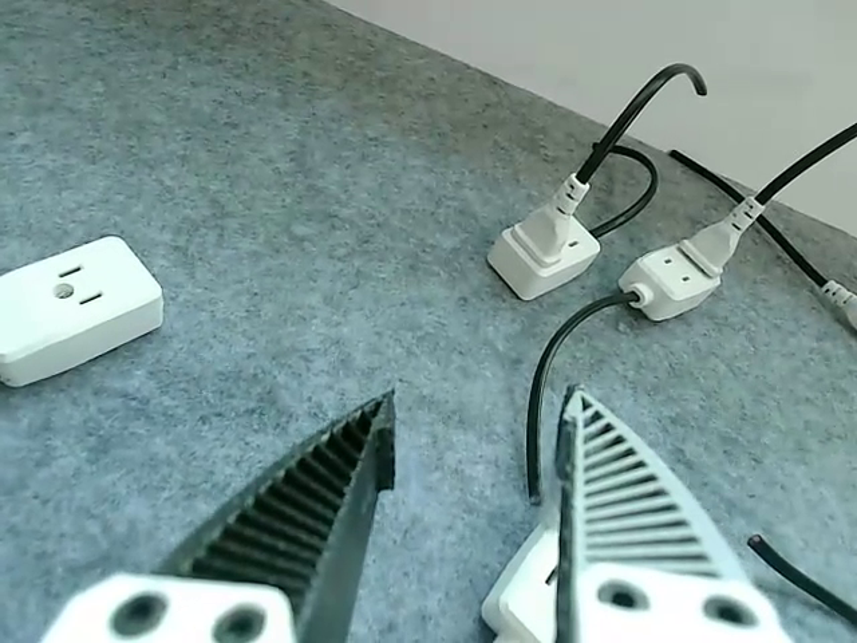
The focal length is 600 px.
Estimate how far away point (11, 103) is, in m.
0.251
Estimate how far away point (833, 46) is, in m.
0.344
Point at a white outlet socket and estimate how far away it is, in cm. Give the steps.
Location: (75, 308)
Endpoints: (52, 257), (90, 360)
Size in the image = √((90 − 52)² + (360 − 257)²) = 110 px
Real size ≈ 3.4 cm
Distance = focal length × real size / size in the image = 600 × 3.4 / 110 = 18.5 cm
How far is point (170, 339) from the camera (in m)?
0.207
